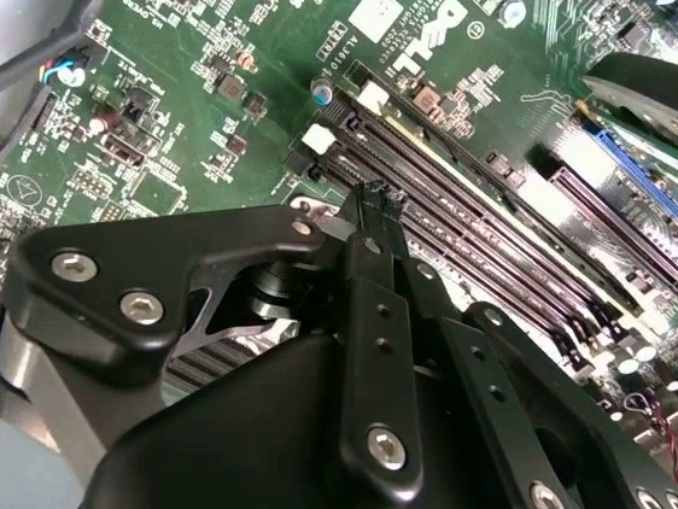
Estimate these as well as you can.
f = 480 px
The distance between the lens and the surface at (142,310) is 2.9 inches.
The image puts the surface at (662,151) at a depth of 4.5 inches.
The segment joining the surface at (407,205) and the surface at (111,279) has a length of 4.7 inches.
